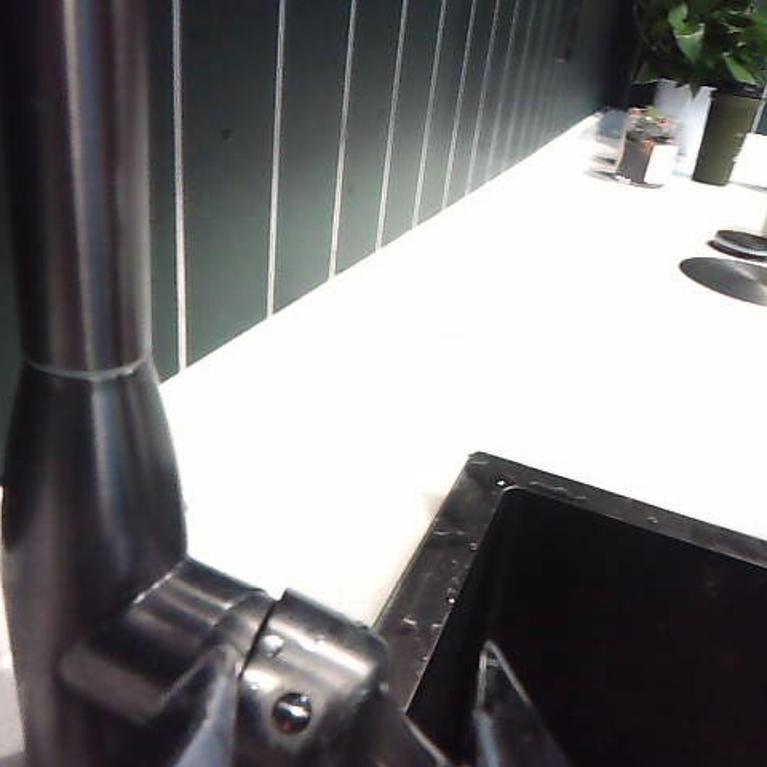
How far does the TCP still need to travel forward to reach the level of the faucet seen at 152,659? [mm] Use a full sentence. Depth-wise, along the approach, the faucet seen at 152,659 lies in front of the fingers by 46 millimetres.
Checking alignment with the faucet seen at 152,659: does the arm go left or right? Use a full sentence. Horizontally, the faucet seen at 152,659 is offset from the gripper to the left.
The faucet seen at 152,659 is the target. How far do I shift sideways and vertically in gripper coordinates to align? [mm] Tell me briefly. Move 52 millimetres left and 51 millimetres down.
